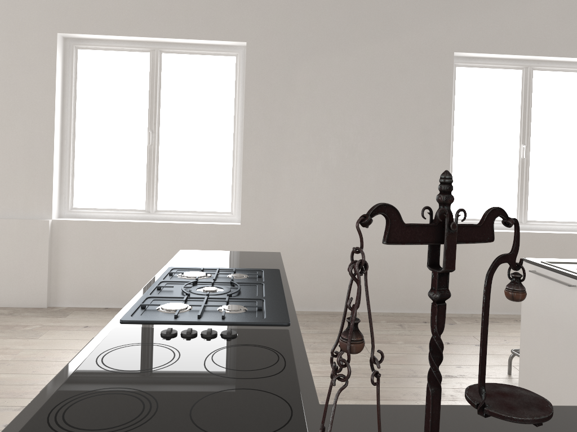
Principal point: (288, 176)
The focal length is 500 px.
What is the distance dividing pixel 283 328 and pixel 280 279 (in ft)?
2.11

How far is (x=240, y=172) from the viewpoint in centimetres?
501

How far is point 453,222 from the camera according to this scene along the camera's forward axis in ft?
2.60

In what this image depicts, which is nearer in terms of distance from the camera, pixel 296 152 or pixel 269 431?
pixel 269 431

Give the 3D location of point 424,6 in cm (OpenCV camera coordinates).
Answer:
(134, -168, 491)

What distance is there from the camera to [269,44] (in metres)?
4.83

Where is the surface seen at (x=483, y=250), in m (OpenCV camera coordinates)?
(1.94, 0.74, 4.97)

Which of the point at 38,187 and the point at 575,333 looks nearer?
the point at 575,333

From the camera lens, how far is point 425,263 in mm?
4942

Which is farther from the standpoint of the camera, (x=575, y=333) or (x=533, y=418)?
(x=575, y=333)

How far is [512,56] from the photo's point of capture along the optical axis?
5.03m

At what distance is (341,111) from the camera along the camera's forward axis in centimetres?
487

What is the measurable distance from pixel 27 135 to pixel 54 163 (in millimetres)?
356

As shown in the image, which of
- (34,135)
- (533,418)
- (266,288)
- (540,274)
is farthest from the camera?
(34,135)

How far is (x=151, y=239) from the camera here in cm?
478

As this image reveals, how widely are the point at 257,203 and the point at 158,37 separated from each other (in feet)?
6.08

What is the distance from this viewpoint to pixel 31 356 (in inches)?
137

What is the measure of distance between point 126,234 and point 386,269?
8.37ft

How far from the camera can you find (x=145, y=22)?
187 inches

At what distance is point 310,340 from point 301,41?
9.07ft

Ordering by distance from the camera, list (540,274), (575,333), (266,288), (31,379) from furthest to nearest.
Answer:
1. (31,379)
2. (540,274)
3. (575,333)
4. (266,288)

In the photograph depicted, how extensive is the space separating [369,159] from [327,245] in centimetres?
94

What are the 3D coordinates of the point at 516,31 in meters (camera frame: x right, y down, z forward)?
(2.27, -1.44, 4.97)
